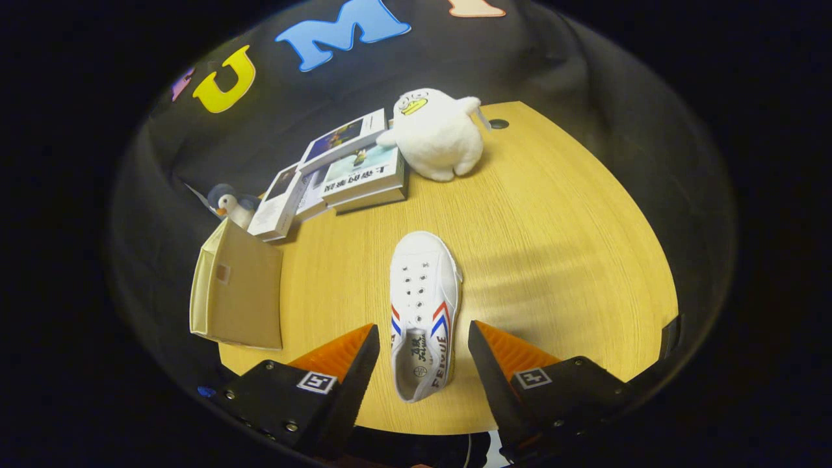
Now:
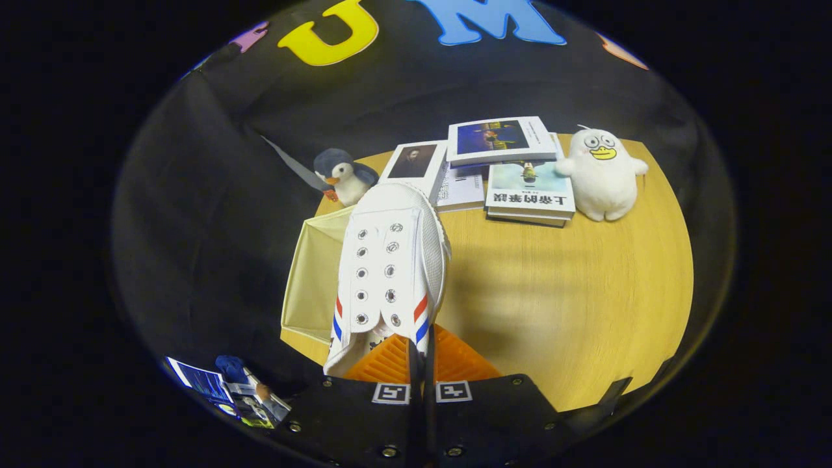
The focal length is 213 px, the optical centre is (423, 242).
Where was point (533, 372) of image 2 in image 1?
hidden
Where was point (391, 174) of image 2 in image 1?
[267, 197]
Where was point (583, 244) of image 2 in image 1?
[432, 208]
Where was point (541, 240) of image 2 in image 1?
[382, 219]
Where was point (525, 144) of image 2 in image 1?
[358, 134]
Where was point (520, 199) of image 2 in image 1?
[345, 182]
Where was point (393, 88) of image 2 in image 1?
[272, 123]
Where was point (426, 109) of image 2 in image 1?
[301, 135]
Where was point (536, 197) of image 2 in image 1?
[359, 175]
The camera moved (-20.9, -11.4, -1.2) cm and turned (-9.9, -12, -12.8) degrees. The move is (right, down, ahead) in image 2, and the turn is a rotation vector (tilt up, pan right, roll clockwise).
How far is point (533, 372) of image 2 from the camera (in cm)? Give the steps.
Match in image 1: hidden, so can't triangulate
Depth: about 27.6 cm
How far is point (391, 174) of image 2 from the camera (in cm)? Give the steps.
Match in image 1: (267, 197)
Lens distortion: too large to triangulate
Depth: about 53.3 cm
